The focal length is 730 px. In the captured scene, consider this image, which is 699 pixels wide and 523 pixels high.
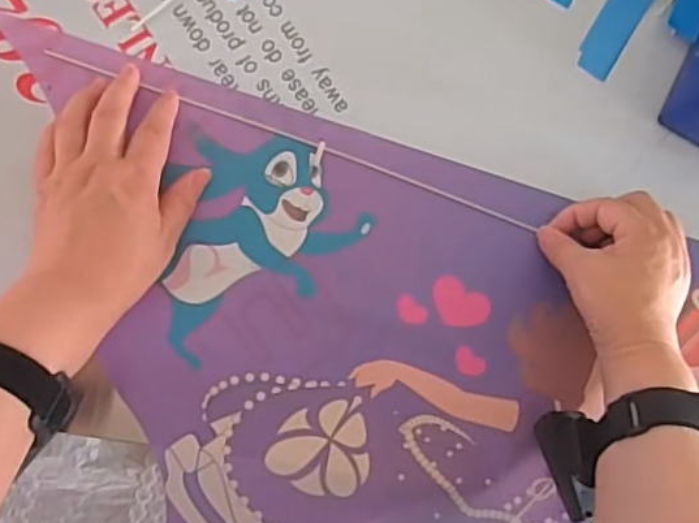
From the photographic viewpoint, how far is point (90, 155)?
1.447 ft

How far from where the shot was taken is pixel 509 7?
54.0 cm

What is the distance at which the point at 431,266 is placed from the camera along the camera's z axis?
0.51m

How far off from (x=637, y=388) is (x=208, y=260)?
10.90 inches

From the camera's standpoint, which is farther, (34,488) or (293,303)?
(34,488)

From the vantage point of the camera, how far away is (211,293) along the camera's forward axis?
18.87 inches

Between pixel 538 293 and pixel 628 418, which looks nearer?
pixel 628 418

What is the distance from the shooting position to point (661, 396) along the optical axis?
0.41 metres

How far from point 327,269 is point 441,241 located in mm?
83

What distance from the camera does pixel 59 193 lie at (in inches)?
17.15

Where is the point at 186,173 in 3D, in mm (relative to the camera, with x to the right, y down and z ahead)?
(-105, -55, 474)

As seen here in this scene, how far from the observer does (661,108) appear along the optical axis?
1.764 feet

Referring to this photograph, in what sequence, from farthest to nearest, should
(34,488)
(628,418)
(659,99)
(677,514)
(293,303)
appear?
(34,488), (659,99), (293,303), (628,418), (677,514)

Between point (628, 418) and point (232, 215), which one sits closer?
point (628, 418)

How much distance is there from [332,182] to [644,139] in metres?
0.23

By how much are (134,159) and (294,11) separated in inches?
6.29

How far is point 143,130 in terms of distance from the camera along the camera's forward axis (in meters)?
0.46

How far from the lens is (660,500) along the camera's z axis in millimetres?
378

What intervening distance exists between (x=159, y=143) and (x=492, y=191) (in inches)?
8.98

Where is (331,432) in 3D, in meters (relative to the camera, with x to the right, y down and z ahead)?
(-0.012, 0.114, 0.477)

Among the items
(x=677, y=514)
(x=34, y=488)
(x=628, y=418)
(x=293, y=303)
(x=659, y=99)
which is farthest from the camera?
(x=34, y=488)

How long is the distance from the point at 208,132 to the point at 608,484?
13.10 inches

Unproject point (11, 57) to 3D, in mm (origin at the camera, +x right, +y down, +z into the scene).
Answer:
(-219, -131, 482)
